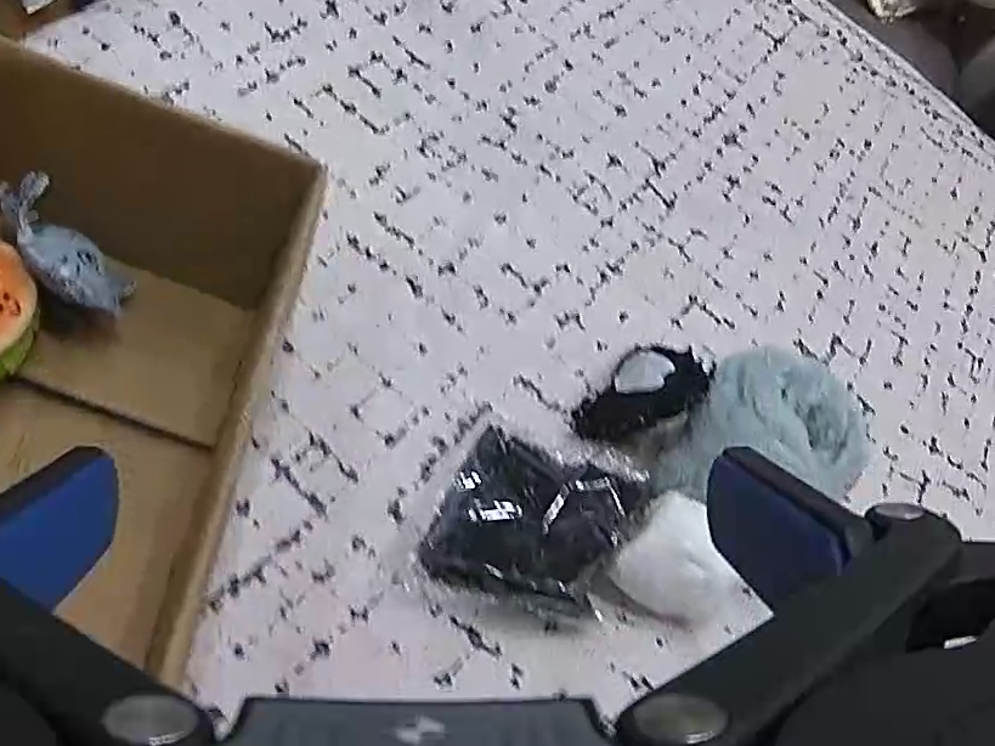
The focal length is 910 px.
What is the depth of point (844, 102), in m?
0.620
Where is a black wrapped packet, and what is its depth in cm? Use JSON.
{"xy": [530, 520], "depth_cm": 33.6}
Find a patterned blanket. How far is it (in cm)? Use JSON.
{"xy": [605, 109], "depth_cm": 51.8}
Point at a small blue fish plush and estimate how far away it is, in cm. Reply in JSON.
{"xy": [64, 252], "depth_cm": 32.1}
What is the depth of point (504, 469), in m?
0.357
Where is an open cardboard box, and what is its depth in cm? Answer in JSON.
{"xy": [294, 209], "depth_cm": 32.2}
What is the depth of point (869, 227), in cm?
53.3
